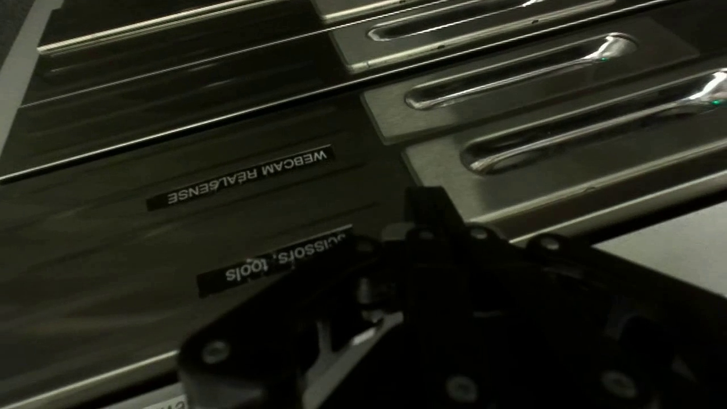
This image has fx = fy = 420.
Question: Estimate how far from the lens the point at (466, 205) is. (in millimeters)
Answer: The camera is 192 millimeters from the point at (466, 205).

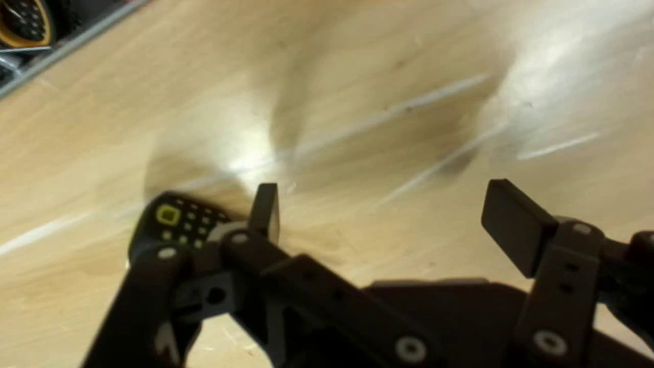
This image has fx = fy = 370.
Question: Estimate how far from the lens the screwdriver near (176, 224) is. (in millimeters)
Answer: The camera is 160 millimeters from the screwdriver near (176, 224).

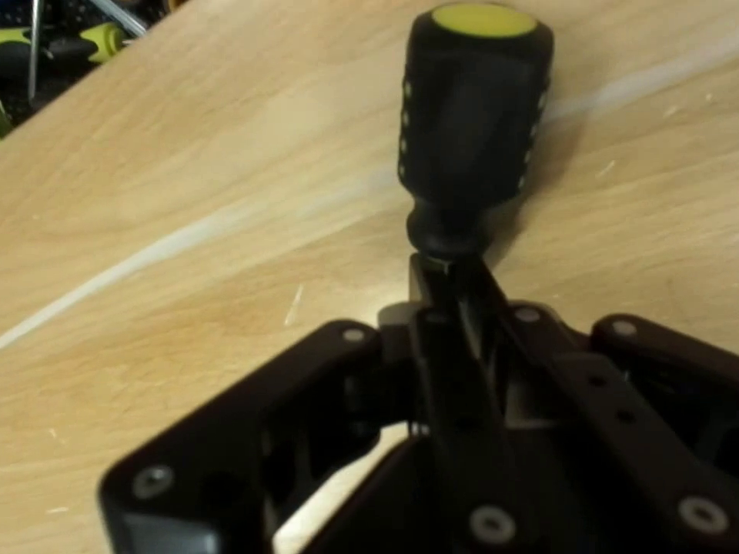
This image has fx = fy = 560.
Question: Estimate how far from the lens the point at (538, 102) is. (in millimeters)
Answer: The camera is 129 millimeters from the point at (538, 102).

